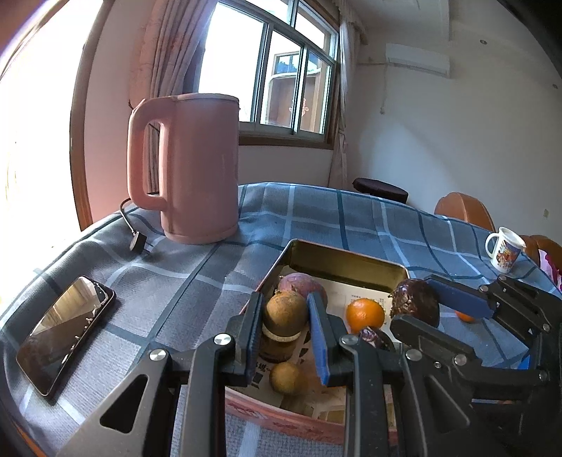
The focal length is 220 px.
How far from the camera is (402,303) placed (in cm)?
10.7

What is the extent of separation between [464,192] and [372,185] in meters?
1.183

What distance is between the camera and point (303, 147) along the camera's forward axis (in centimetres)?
182.3

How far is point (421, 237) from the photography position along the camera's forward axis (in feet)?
1.339

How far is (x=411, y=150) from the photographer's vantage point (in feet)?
6.630

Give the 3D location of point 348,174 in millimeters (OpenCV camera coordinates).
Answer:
(838, -865, 2597)

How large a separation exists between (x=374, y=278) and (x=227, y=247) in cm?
21.1

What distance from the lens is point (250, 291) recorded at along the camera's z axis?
23.3 centimetres

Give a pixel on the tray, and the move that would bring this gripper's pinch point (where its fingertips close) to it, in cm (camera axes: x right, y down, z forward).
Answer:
(346, 259), offset (7.7, -1.4, 12.4)

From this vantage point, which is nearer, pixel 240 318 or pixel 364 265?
pixel 240 318

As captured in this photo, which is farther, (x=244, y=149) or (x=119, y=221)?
(x=244, y=149)

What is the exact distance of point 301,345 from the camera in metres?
0.178

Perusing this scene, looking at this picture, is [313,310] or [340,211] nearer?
[313,310]

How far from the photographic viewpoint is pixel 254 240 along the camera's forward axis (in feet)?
1.102

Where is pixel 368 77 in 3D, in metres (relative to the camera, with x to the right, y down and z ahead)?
(1.058, -2.025, 1.924)

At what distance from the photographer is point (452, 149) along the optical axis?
169.4 centimetres

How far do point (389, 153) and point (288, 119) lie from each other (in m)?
1.311

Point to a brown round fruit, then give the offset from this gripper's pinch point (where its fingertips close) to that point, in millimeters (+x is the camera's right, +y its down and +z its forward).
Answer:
(285, 314), offset (1, 0, -29)

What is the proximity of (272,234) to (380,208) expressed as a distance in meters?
0.255
